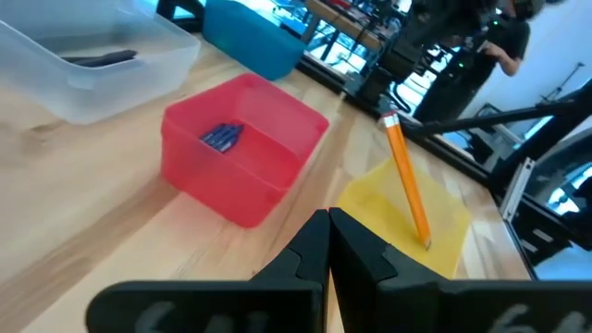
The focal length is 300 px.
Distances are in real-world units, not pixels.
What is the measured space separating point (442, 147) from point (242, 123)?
0.528 metres

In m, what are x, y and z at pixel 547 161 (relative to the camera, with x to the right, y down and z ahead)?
(1.556, -0.050, 1.859)

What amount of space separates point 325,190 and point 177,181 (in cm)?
19.0

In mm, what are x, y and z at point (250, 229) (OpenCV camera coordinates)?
(-47, 58, 288)

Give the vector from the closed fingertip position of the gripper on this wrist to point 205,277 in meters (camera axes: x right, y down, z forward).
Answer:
(-0.083, 0.065, 0.123)

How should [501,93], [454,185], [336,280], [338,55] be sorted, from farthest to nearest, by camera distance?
[501,93]
[338,55]
[454,185]
[336,280]

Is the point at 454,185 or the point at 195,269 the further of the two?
the point at 454,185

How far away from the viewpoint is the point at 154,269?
21.8 cm

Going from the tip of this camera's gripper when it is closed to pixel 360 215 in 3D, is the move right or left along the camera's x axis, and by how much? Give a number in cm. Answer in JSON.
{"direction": "right", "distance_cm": 6.7}

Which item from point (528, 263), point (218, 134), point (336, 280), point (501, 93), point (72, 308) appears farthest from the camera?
point (501, 93)

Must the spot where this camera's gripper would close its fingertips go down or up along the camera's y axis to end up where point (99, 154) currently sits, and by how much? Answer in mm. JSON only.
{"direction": "up", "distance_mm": 33}

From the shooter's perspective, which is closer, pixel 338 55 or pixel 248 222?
pixel 248 222

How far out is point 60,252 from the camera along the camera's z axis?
0.647 feet

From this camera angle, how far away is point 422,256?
36.4 centimetres

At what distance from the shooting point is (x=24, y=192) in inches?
8.41

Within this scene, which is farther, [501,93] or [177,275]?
[501,93]

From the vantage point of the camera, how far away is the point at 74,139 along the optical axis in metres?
0.268

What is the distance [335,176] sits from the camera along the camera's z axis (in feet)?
1.423

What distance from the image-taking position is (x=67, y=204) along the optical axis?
222mm

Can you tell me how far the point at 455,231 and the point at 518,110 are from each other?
0.423m

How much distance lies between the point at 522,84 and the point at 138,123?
462.2 centimetres

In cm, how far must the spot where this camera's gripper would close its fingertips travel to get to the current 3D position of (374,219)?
28.9

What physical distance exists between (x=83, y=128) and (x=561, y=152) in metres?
2.357

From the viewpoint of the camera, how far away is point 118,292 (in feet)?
0.116

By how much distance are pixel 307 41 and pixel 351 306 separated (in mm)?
2054

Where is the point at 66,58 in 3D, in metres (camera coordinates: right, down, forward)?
(-0.260, -0.124, 0.331)

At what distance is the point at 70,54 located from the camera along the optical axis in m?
0.345
